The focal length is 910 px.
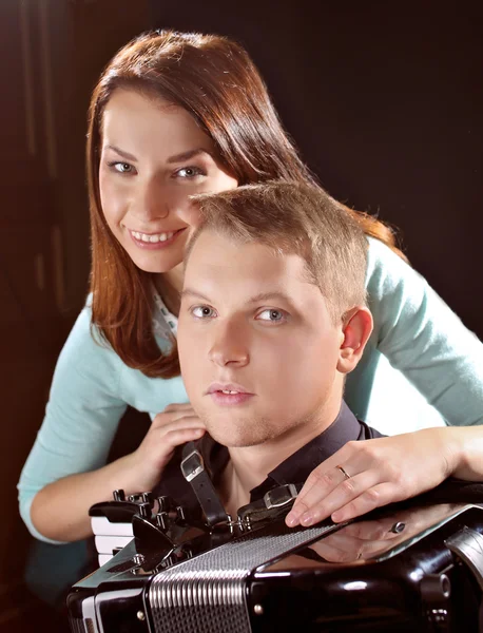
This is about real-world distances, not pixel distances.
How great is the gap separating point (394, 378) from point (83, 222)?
52 cm

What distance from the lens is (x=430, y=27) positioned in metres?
1.18

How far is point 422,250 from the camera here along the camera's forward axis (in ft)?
4.04

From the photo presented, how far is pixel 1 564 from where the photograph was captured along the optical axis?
1.44 m

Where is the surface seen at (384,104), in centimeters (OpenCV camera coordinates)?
(19, -28, 121)

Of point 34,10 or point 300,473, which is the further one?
point 34,10

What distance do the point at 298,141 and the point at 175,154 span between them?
0.19 metres

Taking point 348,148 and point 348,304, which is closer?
point 348,304

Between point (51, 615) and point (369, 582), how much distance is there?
75cm

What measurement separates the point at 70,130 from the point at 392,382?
0.61 meters

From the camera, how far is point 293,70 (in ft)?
4.02

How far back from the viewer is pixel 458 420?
121 centimetres

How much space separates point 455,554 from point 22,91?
37.2 inches

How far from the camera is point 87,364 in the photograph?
1342mm

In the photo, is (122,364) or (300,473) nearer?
(300,473)

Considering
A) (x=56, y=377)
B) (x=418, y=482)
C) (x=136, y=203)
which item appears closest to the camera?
(x=418, y=482)

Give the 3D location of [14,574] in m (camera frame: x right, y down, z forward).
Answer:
(-0.36, 0.41, 1.44)

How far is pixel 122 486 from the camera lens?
3.98 ft

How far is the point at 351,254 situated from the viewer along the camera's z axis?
1.06 metres

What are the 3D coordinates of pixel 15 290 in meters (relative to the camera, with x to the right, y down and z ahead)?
(-0.35, -0.04, 1.41)

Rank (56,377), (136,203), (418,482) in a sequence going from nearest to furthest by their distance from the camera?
(418,482)
(136,203)
(56,377)

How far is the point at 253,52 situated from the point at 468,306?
1.48ft

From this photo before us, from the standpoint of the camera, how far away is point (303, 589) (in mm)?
749
